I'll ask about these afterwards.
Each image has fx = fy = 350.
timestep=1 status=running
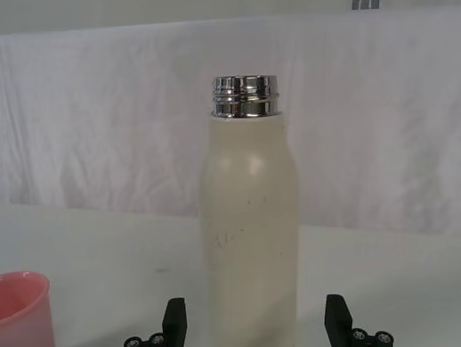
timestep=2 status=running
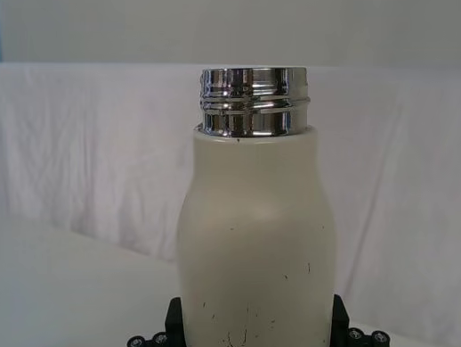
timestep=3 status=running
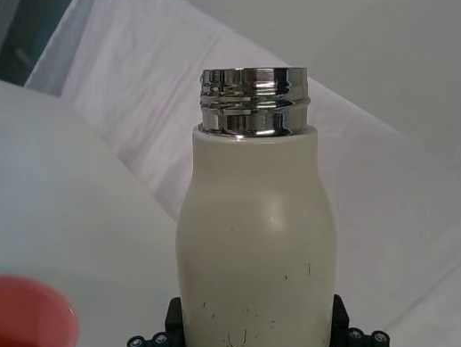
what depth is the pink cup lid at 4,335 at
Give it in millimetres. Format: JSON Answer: {"value_mm": 209}
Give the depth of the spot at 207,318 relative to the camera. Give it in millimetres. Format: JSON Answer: {"value_mm": 132}
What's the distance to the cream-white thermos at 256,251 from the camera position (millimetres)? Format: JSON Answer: {"value_mm": 117}
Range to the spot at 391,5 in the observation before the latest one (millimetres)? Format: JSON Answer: {"value_mm": 620}
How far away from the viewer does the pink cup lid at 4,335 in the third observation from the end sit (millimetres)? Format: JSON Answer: {"value_mm": 226}
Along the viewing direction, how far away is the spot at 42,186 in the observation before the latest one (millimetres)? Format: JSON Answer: {"value_mm": 775}
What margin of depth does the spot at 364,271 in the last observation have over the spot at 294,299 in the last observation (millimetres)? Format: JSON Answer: {"value_mm": 337}
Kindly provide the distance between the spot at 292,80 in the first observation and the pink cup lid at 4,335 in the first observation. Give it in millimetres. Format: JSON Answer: {"value_mm": 464}
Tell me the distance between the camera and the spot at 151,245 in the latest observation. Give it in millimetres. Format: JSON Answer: {"value_mm": 477}
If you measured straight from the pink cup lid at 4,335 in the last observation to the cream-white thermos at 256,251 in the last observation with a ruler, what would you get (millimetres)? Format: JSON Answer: {"value_mm": 185}
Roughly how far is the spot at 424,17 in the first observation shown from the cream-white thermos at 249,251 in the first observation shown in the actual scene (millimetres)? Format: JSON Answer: {"value_mm": 447}
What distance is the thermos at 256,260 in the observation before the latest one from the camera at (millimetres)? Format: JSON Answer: {"value_mm": 117}
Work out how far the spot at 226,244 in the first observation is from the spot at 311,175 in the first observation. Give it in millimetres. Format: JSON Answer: {"value_mm": 387}
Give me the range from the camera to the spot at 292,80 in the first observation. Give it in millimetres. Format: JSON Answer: {"value_mm": 537}
